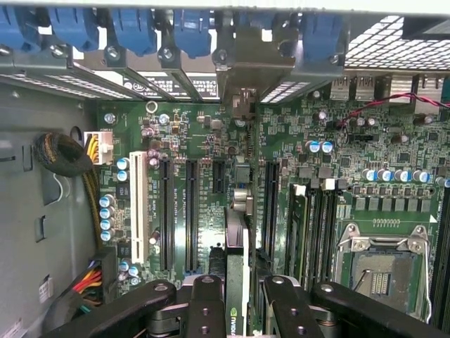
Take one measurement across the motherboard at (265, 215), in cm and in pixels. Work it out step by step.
Actual span: about 27.0 cm
Opposite edges: (102, 218), (441, 212)
Span in the image = sqrt((441 - 102)^2 + (218 - 212)^2) = 339 px
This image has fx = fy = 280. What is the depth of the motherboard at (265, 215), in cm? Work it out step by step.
Distance = focal length * actual span / span in the image = 280 * 27.0 / 339 = 22.3 cm
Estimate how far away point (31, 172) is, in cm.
15.4
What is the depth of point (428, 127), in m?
0.21
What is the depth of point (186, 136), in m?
0.21
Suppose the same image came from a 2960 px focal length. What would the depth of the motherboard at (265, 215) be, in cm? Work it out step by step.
Distance = focal length * actual span / span in the image = 2960 * 27.0 / 339 = 235.8 cm
